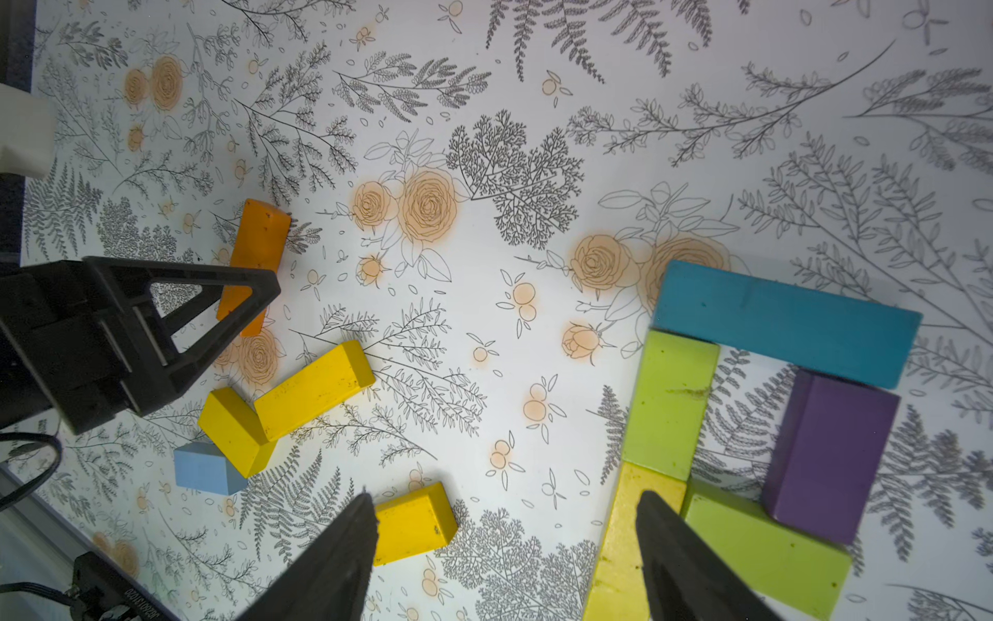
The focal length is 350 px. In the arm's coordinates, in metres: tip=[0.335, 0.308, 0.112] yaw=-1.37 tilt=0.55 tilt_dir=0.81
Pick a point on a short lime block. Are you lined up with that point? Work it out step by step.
Short lime block: at (677, 358)
Spot straight below the gripper: (562, 409)
Offset right in the picture ≈ 0.053 m
Offset up in the picture ≈ 0.031 m
Picture right, in the arm's axes = (cos(yaw), sin(yaw)) = (cos(-1.37), sin(-1.37)) = (0.199, -0.980)
Picture up, in the arm's axes = (-sin(yaw), cos(yaw)) = (0.980, 0.199)
Move = offset right × picture right + offset up × picture up = 0.053 × (0.199, -0.980) + 0.031 × (0.980, 0.199) = (0.041, -0.046) m
New position = tip + move = (0.335, 0.308) + (0.041, -0.046) = (0.376, 0.262) m
Length of the move = √(0.041² + (-0.046)²) = 0.062 m
Lined up (within 0.02 m)? 0.062 ≥ 0.02, so no
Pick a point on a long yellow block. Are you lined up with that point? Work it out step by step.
Long yellow block: at (419, 527)
Spot straight below the gripper: (562, 409)
Offset right in the picture ≈ -0.081 m
Offset up in the picture ≈ -0.069 m
Picture right, in the arm's axes = (cos(yaw), sin(yaw)) = (cos(-1.37), sin(-1.37)) = (0.199, -0.980)
Picture up, in the arm's axes = (-sin(yaw), cos(yaw)) = (0.980, 0.199)
Move = offset right × picture right + offset up × picture up = -0.081 × (0.199, -0.980) + (-0.069) × (0.980, 0.199) = (-0.084, 0.066) m
New position = tip + move = (0.335, 0.308) + (-0.084, 0.066) = (0.251, 0.374) m
Length of the move = √((-0.084)² + 0.066²) = 0.107 m
Lined up (within 0.02 m)? 0.107 ≥ 0.02, so no
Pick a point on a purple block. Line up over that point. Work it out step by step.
Purple block: at (839, 417)
Spot straight below the gripper: (562, 409)
Offset right in the picture ≈ 0.113 m
Offset up in the picture ≈ 0.012 m (as if seen from straight overhead; perspective puts the point's pixel below the landing spot)
Picture right, in the arm's axes = (cos(yaw), sin(yaw)) = (cos(-1.37), sin(-1.37)) = (0.199, -0.980)
Picture up, in the arm's axes = (-sin(yaw), cos(yaw)) = (0.980, 0.199)
Move = offset right × picture right + offset up × picture up = 0.113 × (0.199, -0.980) + 0.012 × (0.980, 0.199) = (0.034, -0.108) m
New position = tip + move = (0.335, 0.308) + (0.034, -0.108) = (0.369, 0.200) m
Length of the move = √(0.034² + (-0.108)²) = 0.113 m
Lined up already (within 0.02 m)? 0.113 ≥ 0.02, so no
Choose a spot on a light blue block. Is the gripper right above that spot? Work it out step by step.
Light blue block: at (846, 337)
Spot straight below the gripper: (562, 409)
Offset right in the picture ≈ 0.114 m
Offset up in the picture ≈ 0.042 m
Picture right, in the arm's axes = (cos(yaw), sin(yaw)) = (cos(-1.37), sin(-1.37)) = (0.199, -0.980)
Picture up, in the arm's axes = (-sin(yaw), cos(yaw)) = (0.980, 0.199)
Move = offset right × picture right + offset up × picture up = 0.114 × (0.199, -0.980) + 0.042 × (0.980, 0.199) = (0.064, -0.103) m
New position = tip + move = (0.335, 0.308) + (0.064, -0.103) = (0.399, 0.205) m
Length of the move = √(0.064² + (-0.103)²) = 0.121 m
Lined up (within 0.02 m)? 0.121 ≥ 0.02, so no
